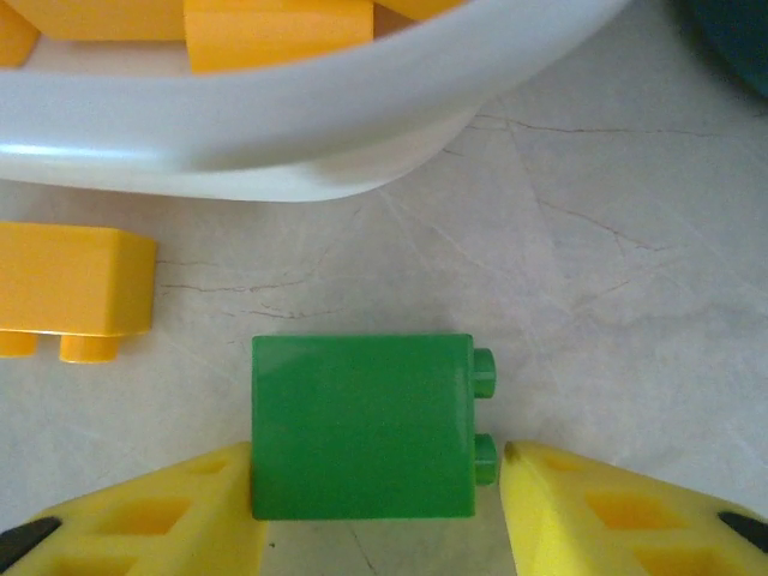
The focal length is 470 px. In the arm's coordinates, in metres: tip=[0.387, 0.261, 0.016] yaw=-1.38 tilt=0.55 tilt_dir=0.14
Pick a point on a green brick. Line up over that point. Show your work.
Green brick: pixel (359, 425)
Going straight down, the gripper lands at: (386, 467)
Offset right in the image ≈ -0.005 m
Offset up in the image ≈ 0.011 m
Image right, in the arm's axes = (cos(yaw), sin(yaw)) = (cos(-1.38), sin(-1.38)) = (0.190, -0.982)
Image up, in the arm's axes = (-sin(yaw), cos(yaw)) = (0.982, 0.190)
Move = offset right × image right + offset up × image up = -0.005 × (0.190, -0.982) + 0.011 × (0.982, 0.190) = (0.010, 0.007) m
Goal = tip + move = (0.387, 0.261) + (0.010, 0.007) = (0.397, 0.268) m
Distance to move = √(0.010² + 0.007²) = 0.012 m
Lined up before the move (within 0.02 m)? 0.012 < 0.02, so yes
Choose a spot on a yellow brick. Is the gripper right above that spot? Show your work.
Yellow brick: pixel (73, 294)
Going straight down, the gripper lands at: (386, 467)
Offset right in the image ≈ -0.055 m
Offset up in the image ≈ 0.034 m
Image right, in the arm's axes = (cos(yaw), sin(yaw)) = (cos(-1.38), sin(-1.38)) = (0.190, -0.982)
Image up, in the arm's axes = (-sin(yaw), cos(yaw)) = (0.982, 0.190)
Move = offset right × image right + offset up × image up = -0.055 × (0.190, -0.982) + 0.034 × (0.982, 0.190) = (0.023, 0.060) m
Goal = tip + move = (0.387, 0.261) + (0.023, 0.060) = (0.410, 0.321) m
Distance to move = √(0.023² + 0.060²) = 0.064 m
Lined up (within 0.02 m)? 0.064 ≥ 0.02, so no
